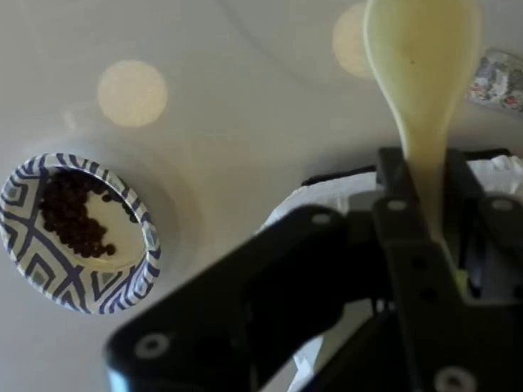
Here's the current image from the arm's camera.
Next, the distance between the patterned plate @ (48,260) and the spoon bowl @ (422,24). Answer in cm. Around 44.4 cm.
Edge to edge, how wide is the patterned plate (cm)? Around 15.0 cm.
